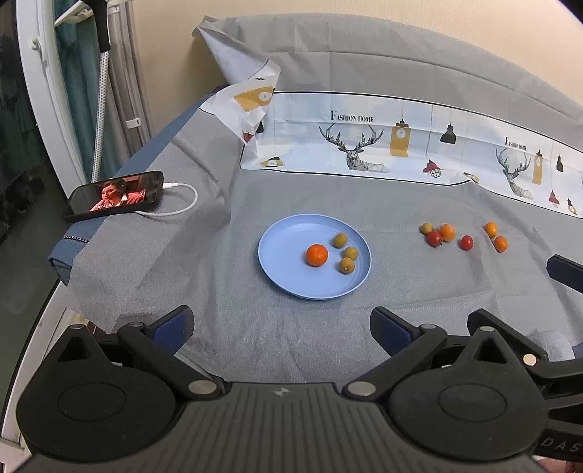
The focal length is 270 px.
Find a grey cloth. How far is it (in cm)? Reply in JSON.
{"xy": [140, 266], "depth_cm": 28.1}
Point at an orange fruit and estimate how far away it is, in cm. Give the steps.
Pixel: (316, 255)
Edges: (305, 253), (327, 257)
Apparent size = sqrt((327 - 305)**2 + (257 - 253)**2) = 22 px
Physical size ~ 3.7 cm
Distance = focal length * physical size / apparent size = 270 * 3.7 / 22 = 45.4 cm
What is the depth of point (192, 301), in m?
0.335
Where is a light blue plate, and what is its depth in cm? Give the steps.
Pixel: (284, 243)
Edges: (258, 256), (371, 256)
Apparent size = 371 - 258 = 113 px
Physical size ~ 19.2 cm
Distance = focal length * physical size / apparent size = 270 * 19.2 / 113 = 45.9 cm
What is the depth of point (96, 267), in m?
0.253
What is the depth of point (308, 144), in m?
0.752
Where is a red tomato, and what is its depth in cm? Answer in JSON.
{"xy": [466, 243], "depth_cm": 48.2}
